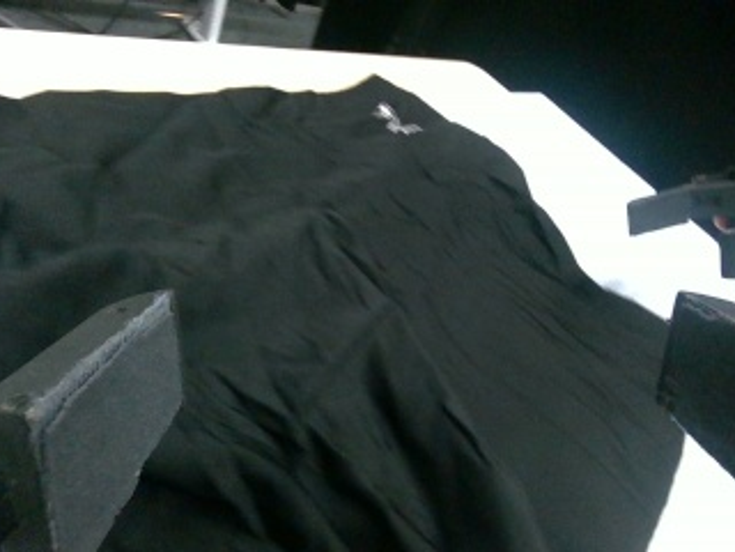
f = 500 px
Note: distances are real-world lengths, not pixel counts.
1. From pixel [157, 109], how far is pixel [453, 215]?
18.2 centimeters
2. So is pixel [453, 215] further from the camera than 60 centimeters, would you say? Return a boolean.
False
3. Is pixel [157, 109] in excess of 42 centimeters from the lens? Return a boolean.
False
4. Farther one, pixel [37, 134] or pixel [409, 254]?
Pixel [409, 254]
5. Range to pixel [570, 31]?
113.3 centimeters
